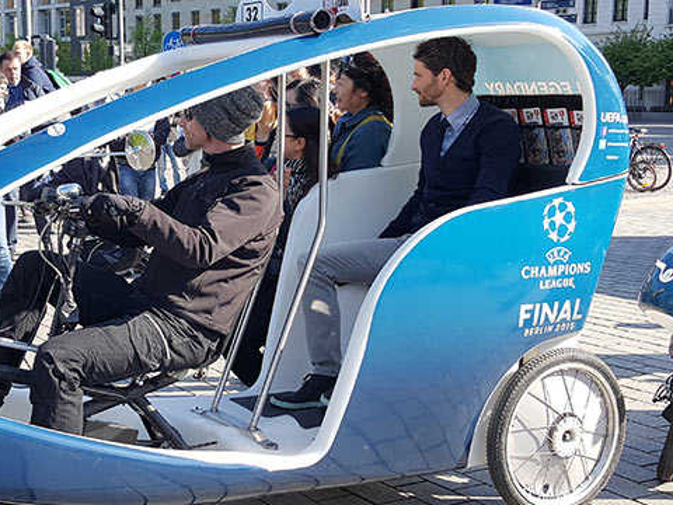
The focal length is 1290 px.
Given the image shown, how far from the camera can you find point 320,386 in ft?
14.8

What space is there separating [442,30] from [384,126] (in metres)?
1.57

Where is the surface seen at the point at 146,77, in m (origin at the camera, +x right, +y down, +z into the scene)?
(-0.55, -0.51, 3.74)

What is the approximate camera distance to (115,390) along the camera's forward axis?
397 cm

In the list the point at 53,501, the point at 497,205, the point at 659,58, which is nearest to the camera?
the point at 53,501

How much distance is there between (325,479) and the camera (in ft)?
13.0

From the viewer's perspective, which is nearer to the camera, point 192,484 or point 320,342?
point 192,484

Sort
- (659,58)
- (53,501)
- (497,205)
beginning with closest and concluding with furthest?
1. (53,501)
2. (497,205)
3. (659,58)

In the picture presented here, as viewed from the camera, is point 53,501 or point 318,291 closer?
point 53,501

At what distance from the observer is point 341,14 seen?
3.77 meters

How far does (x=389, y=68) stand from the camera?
5.22 m

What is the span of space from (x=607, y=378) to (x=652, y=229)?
28.5ft

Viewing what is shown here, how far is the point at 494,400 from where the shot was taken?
432cm

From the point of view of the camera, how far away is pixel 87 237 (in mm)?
4267

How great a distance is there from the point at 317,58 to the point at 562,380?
1.49 metres

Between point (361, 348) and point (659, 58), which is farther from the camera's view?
point (659, 58)

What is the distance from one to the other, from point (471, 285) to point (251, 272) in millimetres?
690

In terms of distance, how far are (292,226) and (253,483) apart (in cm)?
116

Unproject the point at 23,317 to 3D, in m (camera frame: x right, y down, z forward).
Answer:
(-1.02, 0.21, 4.15)

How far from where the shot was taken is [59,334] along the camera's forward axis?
392 centimetres

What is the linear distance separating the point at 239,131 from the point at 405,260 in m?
0.68

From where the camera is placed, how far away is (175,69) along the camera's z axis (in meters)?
3.87

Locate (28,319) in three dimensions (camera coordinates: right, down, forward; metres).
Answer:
(-1.00, 0.22, 4.16)
